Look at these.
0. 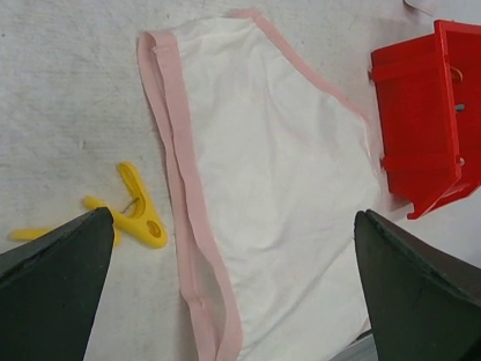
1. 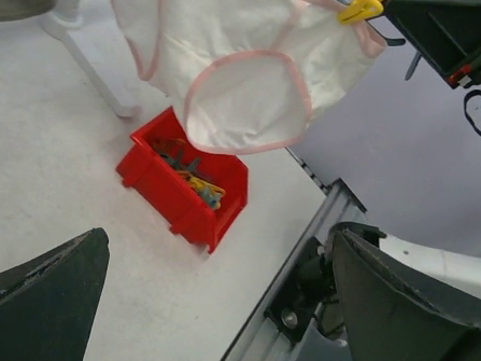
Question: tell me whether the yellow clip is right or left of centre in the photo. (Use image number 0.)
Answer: left

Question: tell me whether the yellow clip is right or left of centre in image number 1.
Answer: right

